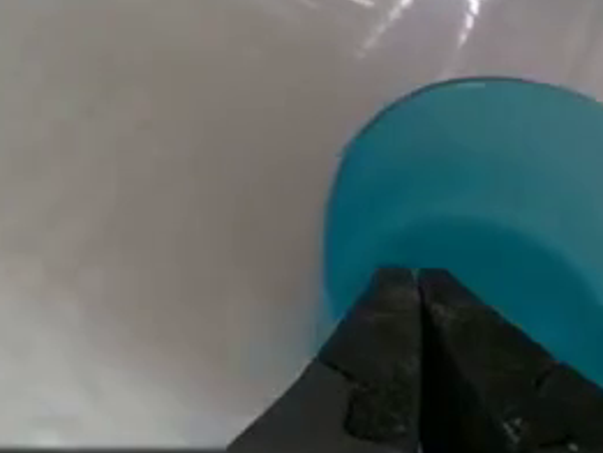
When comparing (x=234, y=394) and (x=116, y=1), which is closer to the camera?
(x=234, y=394)

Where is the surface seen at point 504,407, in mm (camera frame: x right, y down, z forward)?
(18, 16, 65)

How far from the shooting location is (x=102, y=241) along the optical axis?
21.7 centimetres

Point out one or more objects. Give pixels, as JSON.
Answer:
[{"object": "cyan bowl", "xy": [592, 234]}]

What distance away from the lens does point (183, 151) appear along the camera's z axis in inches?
9.57

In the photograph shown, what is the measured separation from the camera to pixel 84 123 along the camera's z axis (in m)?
0.239

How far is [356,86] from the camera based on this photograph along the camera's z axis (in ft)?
0.925

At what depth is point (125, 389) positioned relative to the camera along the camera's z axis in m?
0.195

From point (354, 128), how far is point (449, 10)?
0.096m

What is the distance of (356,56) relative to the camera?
11.46 inches

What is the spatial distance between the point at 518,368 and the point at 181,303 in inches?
5.95

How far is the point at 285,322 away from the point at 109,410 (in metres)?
0.053

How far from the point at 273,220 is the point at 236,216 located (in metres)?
0.012

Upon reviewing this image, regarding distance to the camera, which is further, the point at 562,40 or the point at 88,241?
the point at 562,40

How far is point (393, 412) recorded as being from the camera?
0.065m

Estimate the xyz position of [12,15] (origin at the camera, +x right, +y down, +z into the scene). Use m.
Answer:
(-0.099, -0.073, 0.258)

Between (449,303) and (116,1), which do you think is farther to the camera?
(116,1)

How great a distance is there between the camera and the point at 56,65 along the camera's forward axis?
25.0cm
